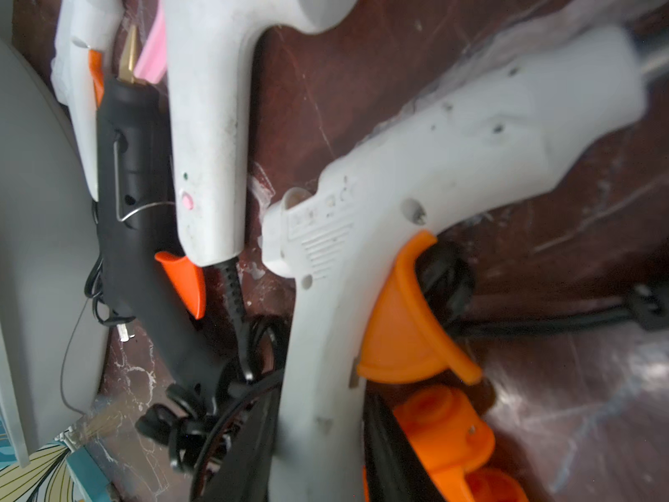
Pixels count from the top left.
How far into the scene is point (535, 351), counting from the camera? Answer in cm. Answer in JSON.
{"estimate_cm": 9.2}
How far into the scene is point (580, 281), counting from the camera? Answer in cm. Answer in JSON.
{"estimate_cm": 8.3}
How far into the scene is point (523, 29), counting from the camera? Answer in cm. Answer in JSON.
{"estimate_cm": 7.6}
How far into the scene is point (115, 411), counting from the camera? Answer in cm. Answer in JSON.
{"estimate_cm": 37.8}
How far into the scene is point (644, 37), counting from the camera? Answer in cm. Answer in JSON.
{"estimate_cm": 6.6}
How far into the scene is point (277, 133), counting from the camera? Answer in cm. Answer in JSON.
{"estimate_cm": 12.5}
